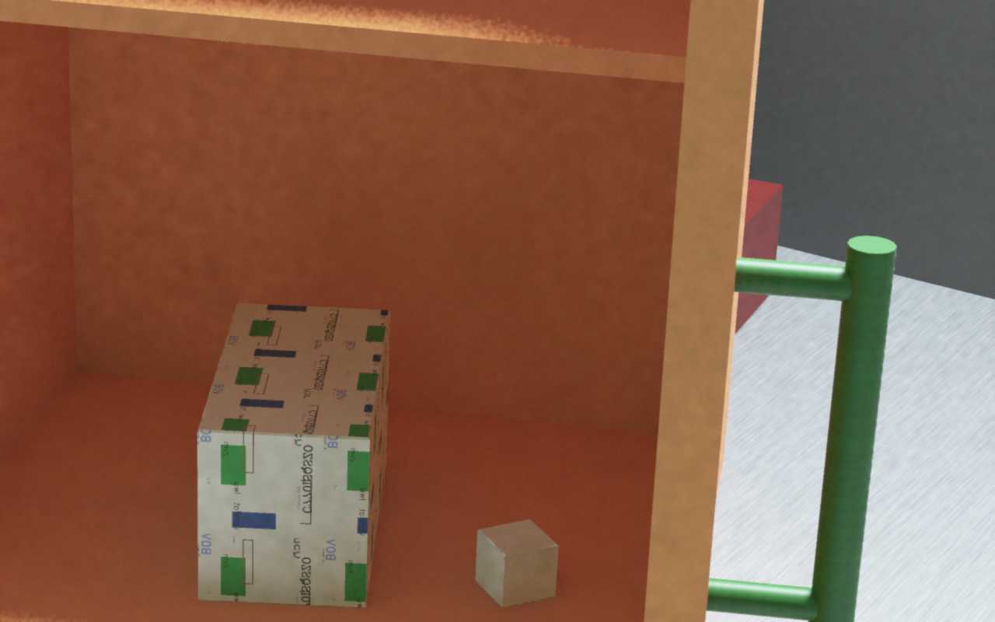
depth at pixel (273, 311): 1096 mm
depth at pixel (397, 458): 1141 mm
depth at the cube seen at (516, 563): 1011 mm
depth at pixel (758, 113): 1420 mm
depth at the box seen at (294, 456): 985 mm
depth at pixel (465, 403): 1187 mm
